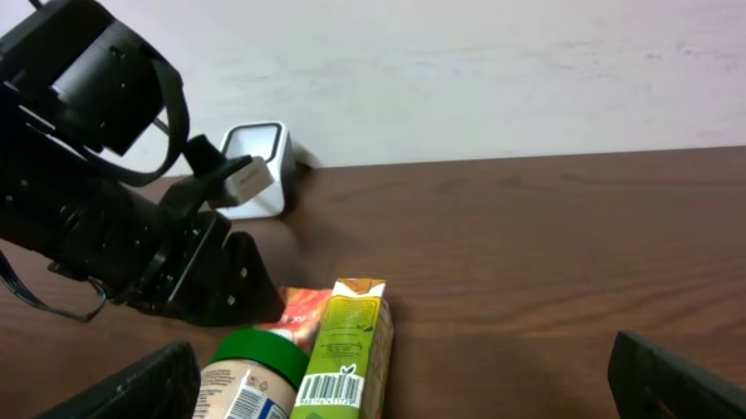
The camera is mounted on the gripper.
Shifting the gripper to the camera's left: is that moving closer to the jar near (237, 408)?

Yes.

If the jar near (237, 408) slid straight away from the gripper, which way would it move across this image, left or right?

Left.

